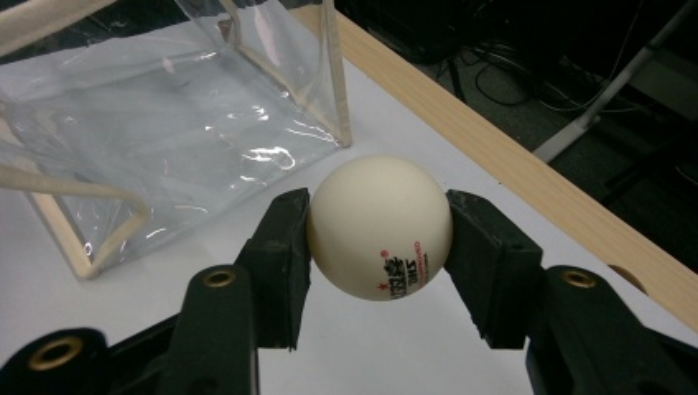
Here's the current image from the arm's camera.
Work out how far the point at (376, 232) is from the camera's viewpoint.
3.1 in
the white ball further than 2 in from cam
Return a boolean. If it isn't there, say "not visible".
true
